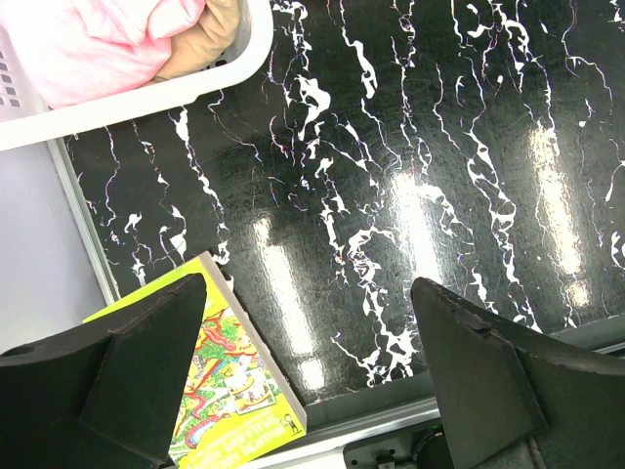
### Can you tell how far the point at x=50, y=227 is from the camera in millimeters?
Roughly 361 millimetres

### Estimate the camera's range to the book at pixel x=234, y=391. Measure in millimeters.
Roughly 355 millimetres

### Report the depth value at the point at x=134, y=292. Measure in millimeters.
Roughly 345 millimetres

